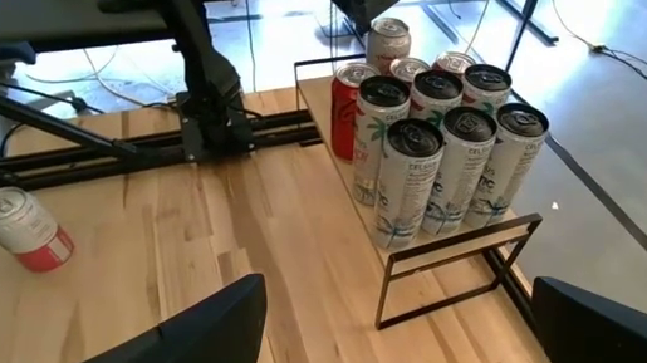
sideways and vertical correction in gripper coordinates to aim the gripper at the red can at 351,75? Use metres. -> Left 0.037 m, up 0.047 m
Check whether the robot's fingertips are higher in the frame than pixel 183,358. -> Yes
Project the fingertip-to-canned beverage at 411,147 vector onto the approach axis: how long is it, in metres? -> ~0.283 m
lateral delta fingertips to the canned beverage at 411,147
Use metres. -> Right 0.026 m
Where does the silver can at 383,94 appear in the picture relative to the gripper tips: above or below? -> Above
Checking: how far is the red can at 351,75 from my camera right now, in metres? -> ~0.501 m
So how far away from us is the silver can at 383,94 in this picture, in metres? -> ~0.428 m
